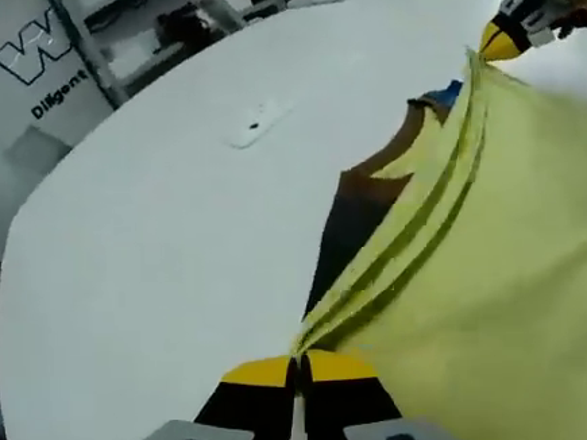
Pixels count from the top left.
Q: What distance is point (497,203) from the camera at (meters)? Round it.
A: 0.15 meters
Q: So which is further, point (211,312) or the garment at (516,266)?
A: point (211,312)
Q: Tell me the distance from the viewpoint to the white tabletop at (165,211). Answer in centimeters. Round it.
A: 25 centimeters
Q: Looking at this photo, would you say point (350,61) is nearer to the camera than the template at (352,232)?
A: no
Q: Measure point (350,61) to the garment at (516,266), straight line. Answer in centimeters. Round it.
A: 34 centimeters
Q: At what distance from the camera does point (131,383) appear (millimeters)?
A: 148 millimeters
